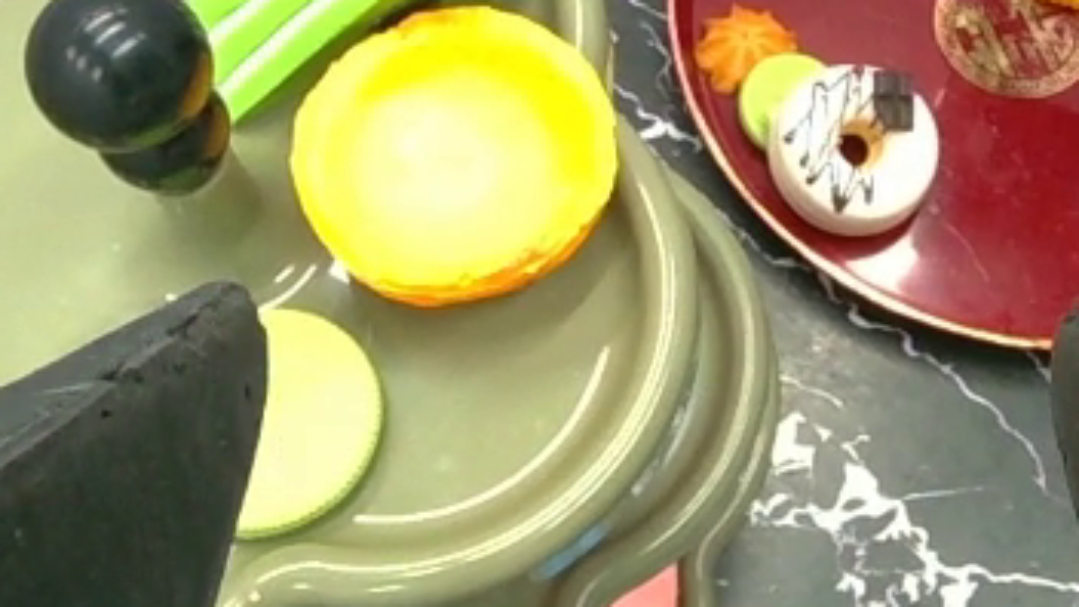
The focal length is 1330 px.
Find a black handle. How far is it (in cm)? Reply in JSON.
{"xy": [118, 59], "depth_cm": 21.1}
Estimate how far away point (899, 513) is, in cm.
49.4
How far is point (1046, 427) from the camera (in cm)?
50.8
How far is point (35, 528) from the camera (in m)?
0.096
